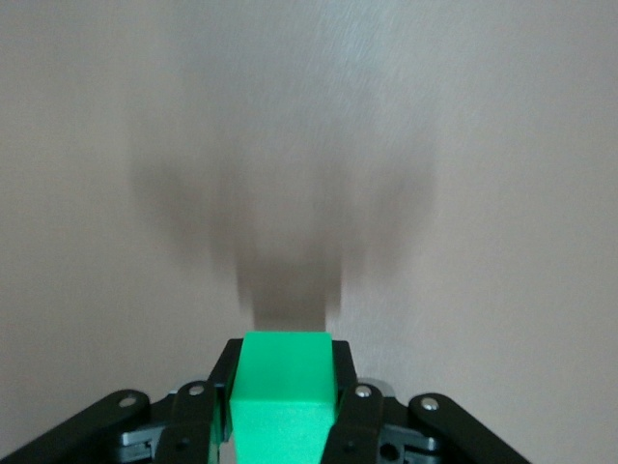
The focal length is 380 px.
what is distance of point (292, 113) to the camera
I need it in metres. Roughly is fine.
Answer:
0.17 m
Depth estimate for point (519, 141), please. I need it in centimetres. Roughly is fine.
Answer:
17 cm
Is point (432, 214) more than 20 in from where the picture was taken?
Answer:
no
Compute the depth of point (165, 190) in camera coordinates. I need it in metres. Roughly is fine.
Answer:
0.18 m
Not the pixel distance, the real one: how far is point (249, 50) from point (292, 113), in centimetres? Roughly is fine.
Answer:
3 cm
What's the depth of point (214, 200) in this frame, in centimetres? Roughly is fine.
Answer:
18 cm
